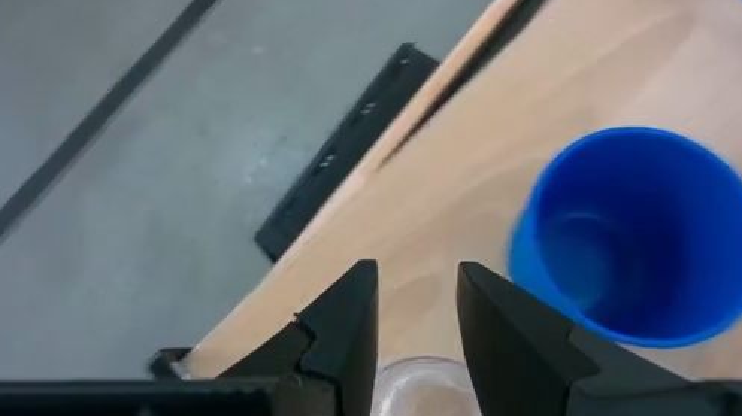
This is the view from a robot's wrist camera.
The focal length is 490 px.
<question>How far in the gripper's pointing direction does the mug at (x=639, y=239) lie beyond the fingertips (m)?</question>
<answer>0.132 metres.</answer>
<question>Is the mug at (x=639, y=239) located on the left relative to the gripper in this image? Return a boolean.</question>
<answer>False</answer>
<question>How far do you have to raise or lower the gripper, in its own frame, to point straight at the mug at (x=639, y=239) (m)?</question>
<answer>0.051 metres down.</answer>
